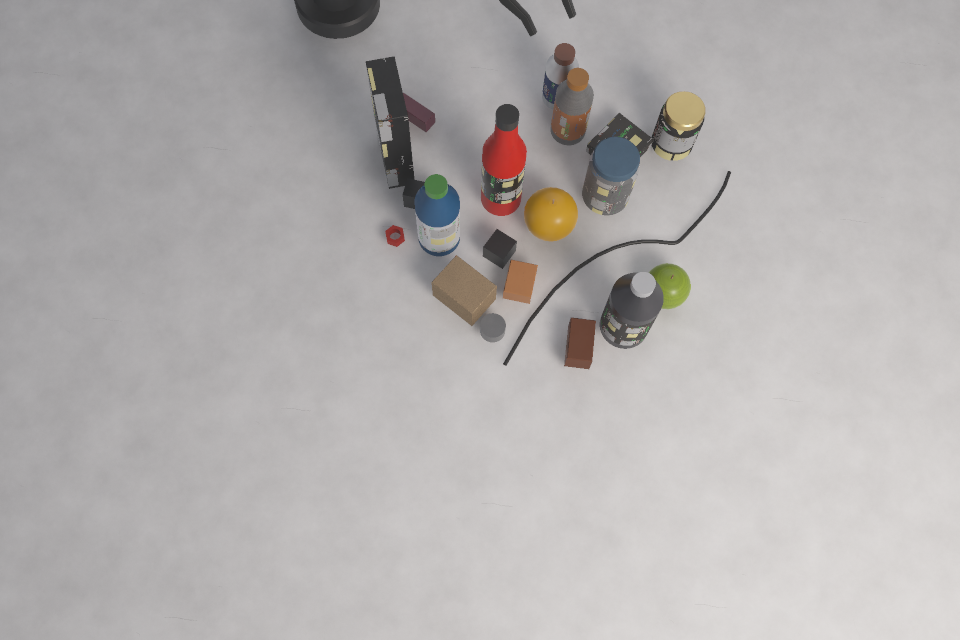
range to the jar @ (678, 125) = 1.4 metres
the box @ (391, 120) depth estimate = 1.3 metres
which nearer the point at (22, 104) or the point at (325, 598) = The point at (325, 598)
point-to-point distance the point at (646, 202)–the point at (314, 8) = 0.6 metres
sensor-to-nut @ (395, 230) distance = 1.4 metres
